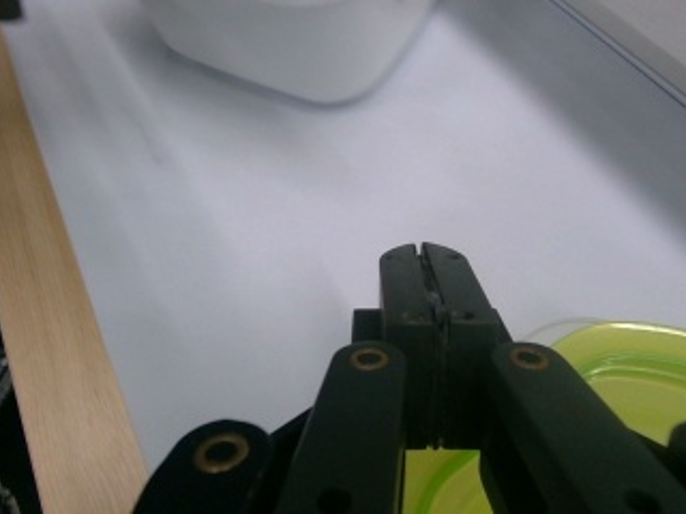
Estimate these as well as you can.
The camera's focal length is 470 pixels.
Is it the case that the point at x=301, y=161 lies farther from the camera than the plastic dish at pixel x=678, y=386? True or false? Answer: True
Quick one: depth of the point at x=500, y=482? Tell me briefly. Answer: Approximately 0.068 metres.
Which one is deeper in the image, the point at x=99, y=54 or the point at x=179, y=270? Tell me briefly. Answer: Farther: the point at x=99, y=54
Say the depth of the point at x=534, y=352. Answer in a sentence. Answer: I'd estimate 0.072 metres.
How far away from the viewer does the point at x=588, y=24 sit? Answer in a sentence. Answer: The camera is 0.200 metres from the point at x=588, y=24.
Need depth of the point at x=50, y=67 from the camera. Answer in a sentence. Answer: The camera is 0.235 metres from the point at x=50, y=67.
